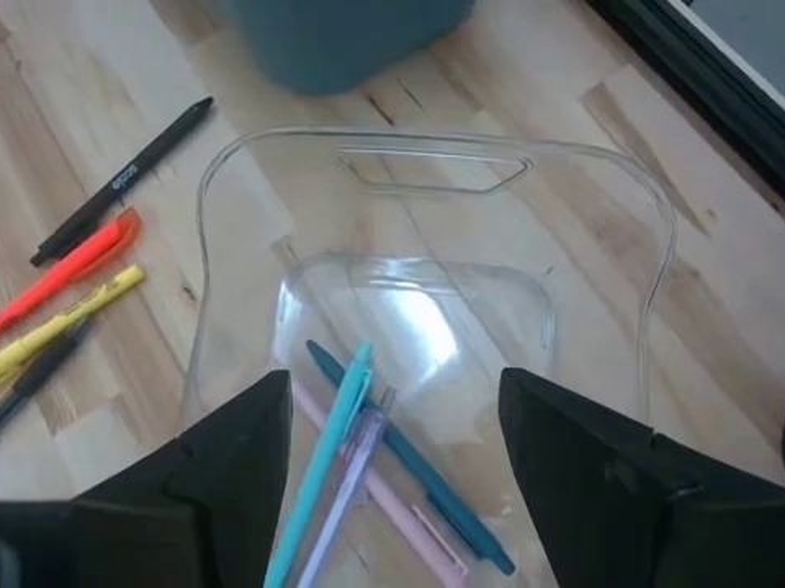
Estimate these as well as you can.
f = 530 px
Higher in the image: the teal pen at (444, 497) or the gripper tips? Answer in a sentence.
The gripper tips are higher in the image.
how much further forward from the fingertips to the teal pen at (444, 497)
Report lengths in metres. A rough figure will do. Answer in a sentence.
Looking down the gripper's axis, the fingertips are behind the teal pen at (444, 497) by 0.11 metres.
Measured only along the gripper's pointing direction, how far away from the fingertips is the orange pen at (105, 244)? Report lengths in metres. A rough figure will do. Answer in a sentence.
The gripper's remaining advance to be level with the orange pen at (105, 244) is 0.20 metres.
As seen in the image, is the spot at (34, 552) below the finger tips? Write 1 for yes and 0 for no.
1.
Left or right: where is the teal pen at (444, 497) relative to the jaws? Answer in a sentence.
Relative to the gripper, the teal pen at (444, 497) is on the right.
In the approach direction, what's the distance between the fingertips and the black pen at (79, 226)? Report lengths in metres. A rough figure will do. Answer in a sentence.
Along the gripper's pointing direction, the black pen at (79, 226) lies ahead of the fingertips by 0.21 metres.
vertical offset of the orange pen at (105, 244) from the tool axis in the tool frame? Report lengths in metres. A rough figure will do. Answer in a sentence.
The gripper's vertical error to the orange pen at (105, 244), expressed in its own frame, is 0.02 metres down.
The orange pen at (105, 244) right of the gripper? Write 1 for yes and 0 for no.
0
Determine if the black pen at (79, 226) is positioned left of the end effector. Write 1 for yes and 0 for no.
1
